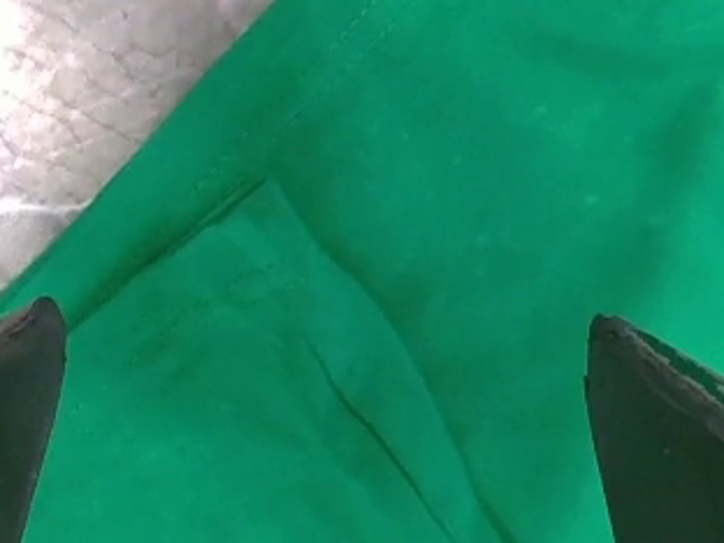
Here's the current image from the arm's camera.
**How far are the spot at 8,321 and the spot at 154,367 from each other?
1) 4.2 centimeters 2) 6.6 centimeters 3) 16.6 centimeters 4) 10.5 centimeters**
2

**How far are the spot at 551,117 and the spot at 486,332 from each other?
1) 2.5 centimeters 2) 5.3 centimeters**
2

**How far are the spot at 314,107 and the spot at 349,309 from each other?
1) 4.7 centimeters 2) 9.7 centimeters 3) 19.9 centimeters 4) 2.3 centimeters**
1

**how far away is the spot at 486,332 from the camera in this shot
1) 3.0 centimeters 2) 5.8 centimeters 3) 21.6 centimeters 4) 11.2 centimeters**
3

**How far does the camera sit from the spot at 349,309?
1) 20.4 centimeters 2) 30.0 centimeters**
1

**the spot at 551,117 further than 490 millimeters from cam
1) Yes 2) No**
2

